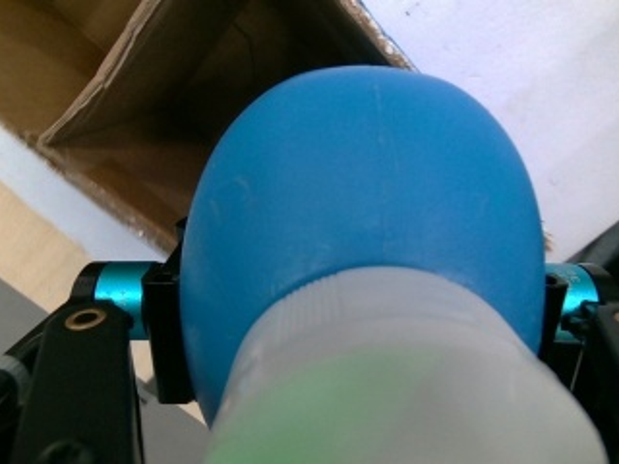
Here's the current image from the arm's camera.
depth reading for the point at (109, 250):
31.9 cm.
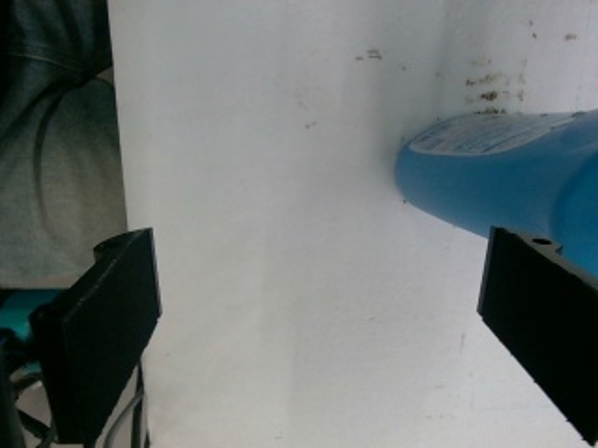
depth reading for the point at (260, 49):
25.1 cm.
